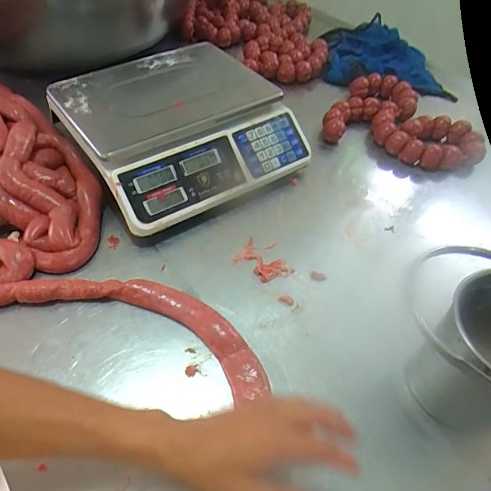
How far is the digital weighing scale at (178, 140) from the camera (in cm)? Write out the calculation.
Edge pixels: (95, 169), (280, 89)
Physical size ≈ 33.4 cm
Size in pixels = √((280 − 95)² + (169 − 89)²) = 202 px
Focal length ≈ 390 px
Depth = focal length × physical size ÷ size in pixels = 390 × 33.4 ÷ 202 = 64.5 cm
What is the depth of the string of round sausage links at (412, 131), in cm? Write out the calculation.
Edge pixels: (328, 110), (486, 152)
Physical size ≈ 30.3 cm
Size in pixels = √((486 − 328)² + (152 − 110)²) = 163 px
Depth = focal length × physical size ÷ size in pixels = 390 × 30.3 ÷ 163 = 72.5 cm
